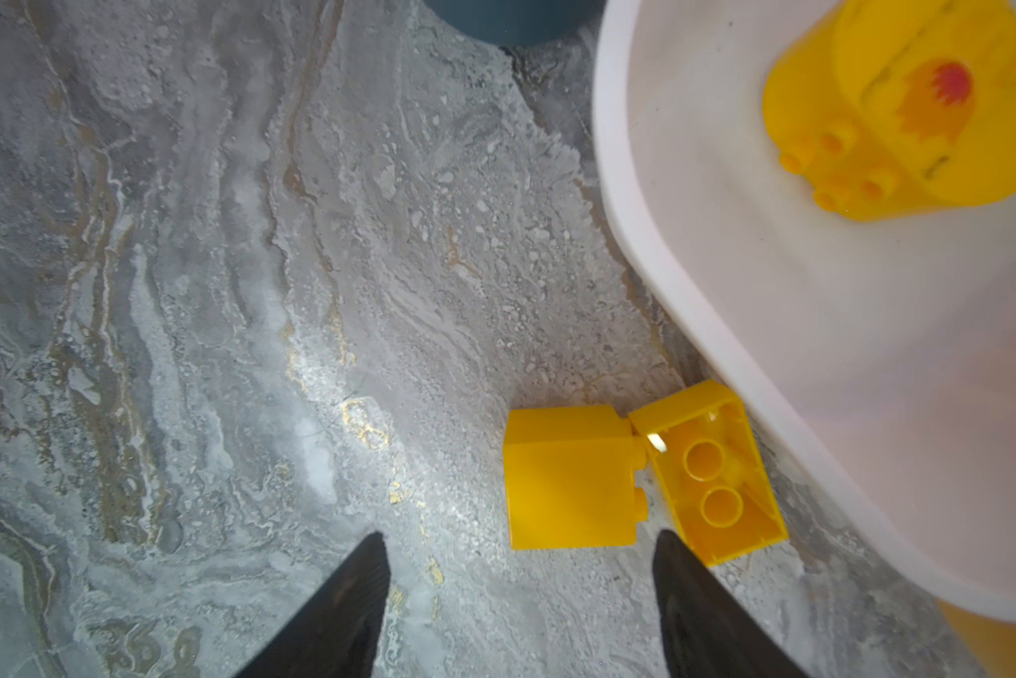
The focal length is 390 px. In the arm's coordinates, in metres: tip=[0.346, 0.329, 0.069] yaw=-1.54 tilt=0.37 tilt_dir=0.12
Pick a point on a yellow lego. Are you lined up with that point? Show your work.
Yellow lego: at (573, 450)
Where the gripper would land: (515, 506)
Error right in the image: about 0.016 m
Error up in the image: about 0.015 m
Image right, in the arm's axes = (cos(yaw), sin(yaw)) = (cos(-1.54), sin(-1.54)) = (0.031, -1.000)
Image up, in the arm's axes = (-sin(yaw), cos(yaw)) = (1.000, 0.031)
Move = error right * image right + error up * image up = 0.016 * (0.031, -1.000) + 0.015 * (1.000, 0.031) = (0.015, -0.016) m
Goal = tip + move = (0.346, 0.329) + (0.015, -0.016) = (0.361, 0.313) m
Distance to move = sqrt(0.015^2 + (-0.016)^2) = 0.022 m
Lined up (within 0.02 m)? 0.022 >= 0.02, so no
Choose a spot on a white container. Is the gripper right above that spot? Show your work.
White container: at (881, 334)
Where the gripper would land: (515, 506)
Error right in the image: about 0.125 m
Error up in the image: about 0.046 m
Image right, in the arm's axes = (cos(yaw), sin(yaw)) = (cos(-1.54), sin(-1.54)) = (0.031, -1.000)
Image up, in the arm's axes = (-sin(yaw), cos(yaw)) = (1.000, 0.031)
Move = error right * image right + error up * image up = 0.125 * (0.031, -1.000) + 0.046 * (1.000, 0.031) = (0.050, -0.124) m
Goal = tip + move = (0.346, 0.329) + (0.050, -0.124) = (0.396, 0.205) m
Distance to move = sqrt(0.050^2 + (-0.124)^2) = 0.134 m
Lined up (within 0.02 m)? 0.134 >= 0.02, so no
